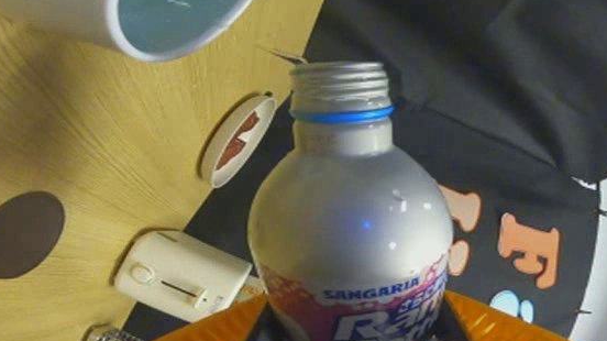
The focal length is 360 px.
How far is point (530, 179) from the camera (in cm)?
105.8
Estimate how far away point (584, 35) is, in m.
0.659
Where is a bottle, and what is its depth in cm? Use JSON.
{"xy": [346, 221], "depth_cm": 9.4}
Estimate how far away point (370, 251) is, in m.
0.093
